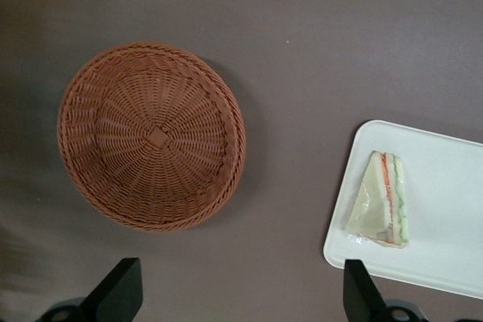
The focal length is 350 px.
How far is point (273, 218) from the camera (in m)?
0.598
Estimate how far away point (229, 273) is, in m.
0.626
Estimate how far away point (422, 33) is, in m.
0.520
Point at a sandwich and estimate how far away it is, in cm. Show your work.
Pixel: (382, 201)
Opposite edges: (374, 241), (401, 163)
Apparent span = √((401 - 374)² + (241 - 163)²) = 83 px
Real span ≈ 14.2 cm
Depth = focal length · real span / apparent span = 350 · 14.2 / 83 = 59.9 cm
